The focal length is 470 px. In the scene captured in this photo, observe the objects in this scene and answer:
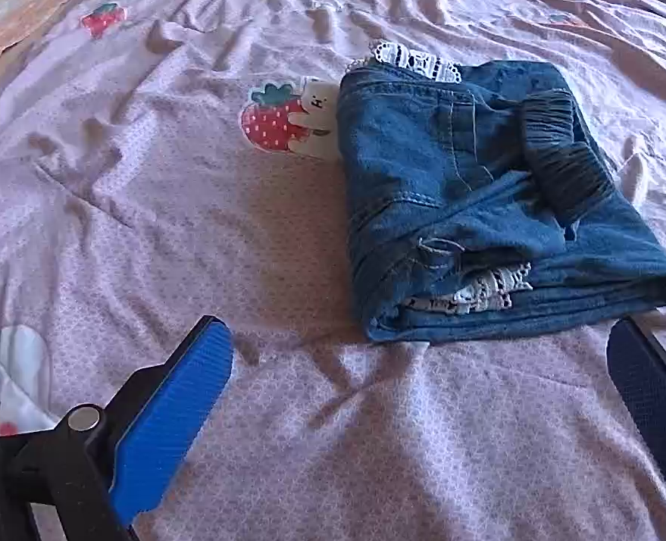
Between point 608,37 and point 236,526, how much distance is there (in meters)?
0.55

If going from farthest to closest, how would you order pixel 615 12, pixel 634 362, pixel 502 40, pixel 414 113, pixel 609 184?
1. pixel 615 12
2. pixel 502 40
3. pixel 414 113
4. pixel 609 184
5. pixel 634 362

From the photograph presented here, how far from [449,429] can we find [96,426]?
6.21 inches

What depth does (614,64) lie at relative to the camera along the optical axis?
397 millimetres

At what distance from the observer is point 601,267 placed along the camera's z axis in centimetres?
20.5

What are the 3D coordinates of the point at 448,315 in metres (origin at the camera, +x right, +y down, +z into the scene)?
(0.054, 0.022, 0.214)

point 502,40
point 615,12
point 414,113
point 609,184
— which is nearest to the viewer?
point 609,184

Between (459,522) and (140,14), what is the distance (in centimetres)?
53.2

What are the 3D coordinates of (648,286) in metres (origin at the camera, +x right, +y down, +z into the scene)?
(0.167, 0.014, 0.211)

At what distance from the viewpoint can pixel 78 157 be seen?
0.28 metres

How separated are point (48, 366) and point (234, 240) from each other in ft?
0.41

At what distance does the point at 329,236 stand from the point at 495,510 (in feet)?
0.53

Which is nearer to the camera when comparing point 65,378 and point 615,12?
point 65,378

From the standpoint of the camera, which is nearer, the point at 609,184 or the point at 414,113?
the point at 609,184

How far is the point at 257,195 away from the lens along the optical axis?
27.0 centimetres

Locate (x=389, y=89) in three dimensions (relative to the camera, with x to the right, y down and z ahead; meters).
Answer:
(0.032, -0.106, 0.259)

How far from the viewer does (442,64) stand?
0.30m

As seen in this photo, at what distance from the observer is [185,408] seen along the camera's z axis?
0.09 meters

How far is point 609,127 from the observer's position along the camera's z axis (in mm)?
332

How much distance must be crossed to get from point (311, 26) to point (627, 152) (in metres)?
0.31

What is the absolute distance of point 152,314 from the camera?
0.22 meters

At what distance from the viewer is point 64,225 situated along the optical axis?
0.25 meters
